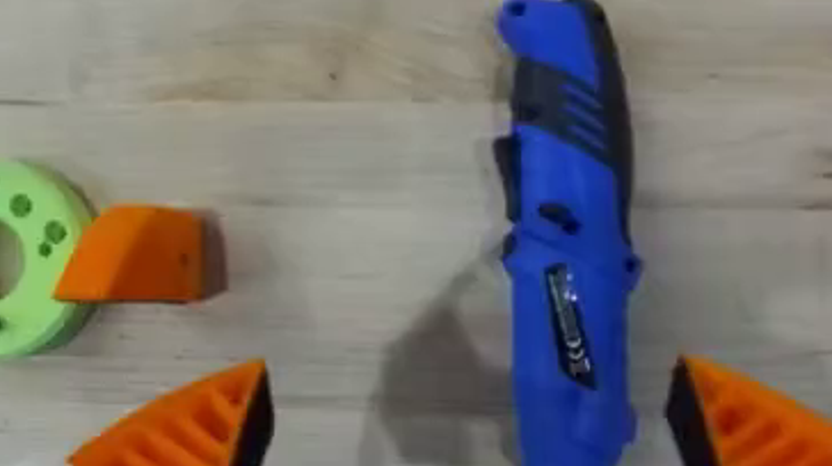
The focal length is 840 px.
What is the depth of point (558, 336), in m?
0.32
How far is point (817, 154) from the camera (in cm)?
35.5
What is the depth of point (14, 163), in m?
0.36
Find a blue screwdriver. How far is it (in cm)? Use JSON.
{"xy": [568, 240], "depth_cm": 32.3}
